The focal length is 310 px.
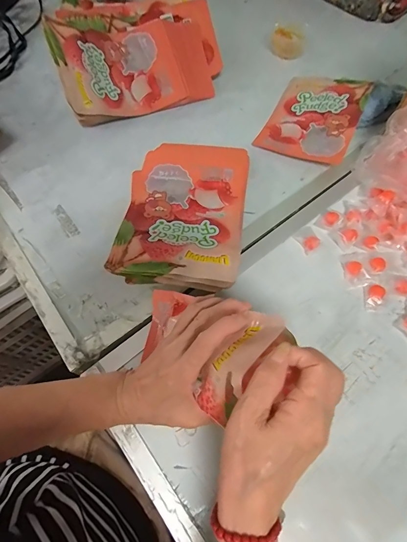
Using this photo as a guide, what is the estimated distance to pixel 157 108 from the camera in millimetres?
616

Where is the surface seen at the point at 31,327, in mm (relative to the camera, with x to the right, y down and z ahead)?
(-466, 153, 845)

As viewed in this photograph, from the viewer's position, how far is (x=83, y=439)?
45.2cm

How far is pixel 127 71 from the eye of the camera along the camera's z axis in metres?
0.609

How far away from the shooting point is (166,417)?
28.5 cm

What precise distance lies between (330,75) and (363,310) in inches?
20.26

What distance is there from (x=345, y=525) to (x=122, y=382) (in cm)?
27.8

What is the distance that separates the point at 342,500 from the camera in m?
0.337

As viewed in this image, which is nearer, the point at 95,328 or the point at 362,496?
the point at 362,496

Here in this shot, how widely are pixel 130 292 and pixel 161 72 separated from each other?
44.6 centimetres

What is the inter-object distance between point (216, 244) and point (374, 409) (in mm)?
285

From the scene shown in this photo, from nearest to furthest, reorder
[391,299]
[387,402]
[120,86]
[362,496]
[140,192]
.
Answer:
[362,496], [387,402], [391,299], [140,192], [120,86]

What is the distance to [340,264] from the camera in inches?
18.14

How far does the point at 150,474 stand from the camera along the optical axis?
35.6 centimetres

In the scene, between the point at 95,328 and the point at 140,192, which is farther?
the point at 140,192

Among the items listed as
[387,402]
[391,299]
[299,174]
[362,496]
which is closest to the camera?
[362,496]

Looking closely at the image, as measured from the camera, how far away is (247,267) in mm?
463

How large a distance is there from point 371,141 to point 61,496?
0.653m

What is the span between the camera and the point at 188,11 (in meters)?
0.638

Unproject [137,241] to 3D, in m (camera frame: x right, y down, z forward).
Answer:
(-0.089, -0.039, 0.424)

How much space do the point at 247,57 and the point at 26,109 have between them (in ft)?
1.600

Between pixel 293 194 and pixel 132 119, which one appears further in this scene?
pixel 132 119

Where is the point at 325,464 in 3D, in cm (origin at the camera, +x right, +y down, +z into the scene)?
(13.7, 21.8, 35.2)
